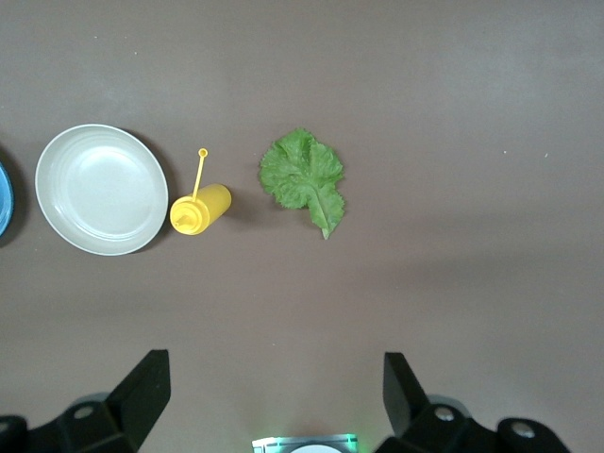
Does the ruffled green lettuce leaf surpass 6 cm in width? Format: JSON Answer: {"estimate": true}
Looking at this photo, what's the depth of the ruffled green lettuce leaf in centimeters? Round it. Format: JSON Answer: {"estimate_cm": 55}
